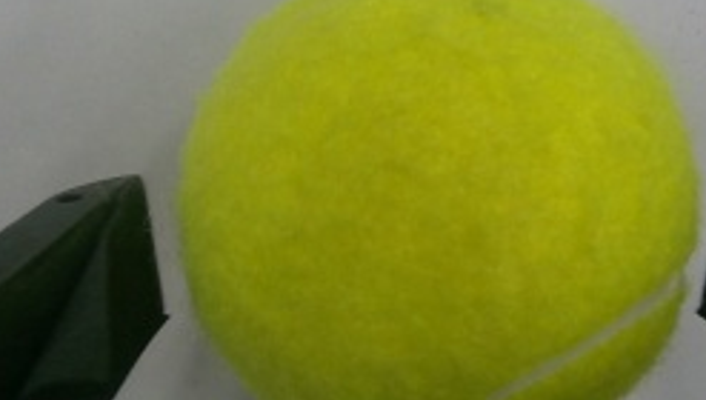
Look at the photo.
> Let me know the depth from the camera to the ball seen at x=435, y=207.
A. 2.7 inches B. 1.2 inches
A. 2.7 inches
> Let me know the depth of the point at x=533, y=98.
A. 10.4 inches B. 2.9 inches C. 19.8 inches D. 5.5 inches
B. 2.9 inches
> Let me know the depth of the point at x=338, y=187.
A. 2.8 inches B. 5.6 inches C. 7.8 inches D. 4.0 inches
A. 2.8 inches
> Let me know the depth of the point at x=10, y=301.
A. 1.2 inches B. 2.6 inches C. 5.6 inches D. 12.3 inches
B. 2.6 inches
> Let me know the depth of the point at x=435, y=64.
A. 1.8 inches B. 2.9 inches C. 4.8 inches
B. 2.9 inches
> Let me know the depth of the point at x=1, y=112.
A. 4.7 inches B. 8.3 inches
A. 4.7 inches
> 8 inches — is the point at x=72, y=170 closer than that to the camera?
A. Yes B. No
A. Yes
